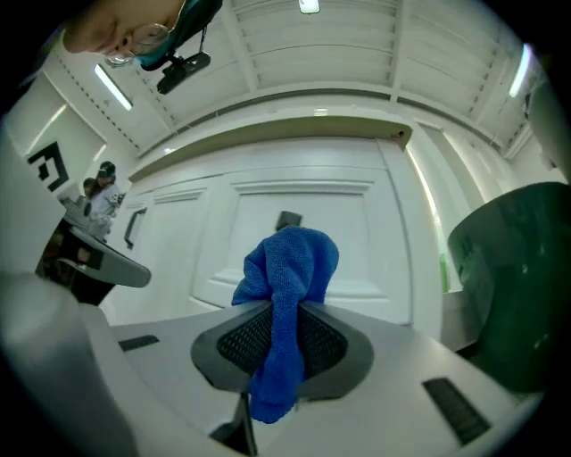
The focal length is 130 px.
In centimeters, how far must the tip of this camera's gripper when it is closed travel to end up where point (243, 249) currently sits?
9.7

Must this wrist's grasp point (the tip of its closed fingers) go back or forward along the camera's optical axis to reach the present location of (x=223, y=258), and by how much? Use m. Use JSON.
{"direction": "forward", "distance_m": 0.074}

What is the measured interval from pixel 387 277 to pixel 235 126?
38.0 cm

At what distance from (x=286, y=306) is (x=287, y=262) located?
0.112ft

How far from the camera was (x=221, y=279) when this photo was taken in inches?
6.60

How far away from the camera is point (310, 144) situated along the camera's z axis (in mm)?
229

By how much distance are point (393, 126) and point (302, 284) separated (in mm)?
320

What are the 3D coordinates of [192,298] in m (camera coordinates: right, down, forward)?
(-0.138, 0.096, 0.167)

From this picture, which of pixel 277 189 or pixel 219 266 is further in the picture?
pixel 277 189

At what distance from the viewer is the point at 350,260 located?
0.496ft

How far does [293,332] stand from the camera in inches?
3.65

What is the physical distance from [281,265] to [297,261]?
0.013m

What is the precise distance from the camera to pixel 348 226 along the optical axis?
166 millimetres

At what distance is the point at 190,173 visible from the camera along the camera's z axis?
27.7 centimetres

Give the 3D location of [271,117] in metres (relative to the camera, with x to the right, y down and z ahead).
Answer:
(-0.027, -0.237, 0.223)

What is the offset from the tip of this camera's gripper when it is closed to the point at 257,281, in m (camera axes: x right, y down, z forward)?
(-0.016, -0.013, 0.003)

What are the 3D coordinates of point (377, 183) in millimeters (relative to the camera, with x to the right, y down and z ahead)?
(139, -76, 173)

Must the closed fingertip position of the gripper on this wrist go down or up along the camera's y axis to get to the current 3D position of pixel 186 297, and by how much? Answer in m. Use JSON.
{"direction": "down", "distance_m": 0.045}

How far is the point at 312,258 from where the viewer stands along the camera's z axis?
0.110 m

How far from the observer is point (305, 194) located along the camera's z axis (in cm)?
19.4

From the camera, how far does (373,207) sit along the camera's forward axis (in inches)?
6.45

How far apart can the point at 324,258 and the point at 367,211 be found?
0.355ft

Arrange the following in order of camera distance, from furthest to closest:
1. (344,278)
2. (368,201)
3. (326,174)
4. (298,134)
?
(298,134)
(326,174)
(368,201)
(344,278)

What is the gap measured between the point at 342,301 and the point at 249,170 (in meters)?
0.250

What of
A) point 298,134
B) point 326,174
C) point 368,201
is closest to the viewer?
point 368,201

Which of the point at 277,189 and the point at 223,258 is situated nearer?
the point at 223,258

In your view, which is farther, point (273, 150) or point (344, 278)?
point (273, 150)
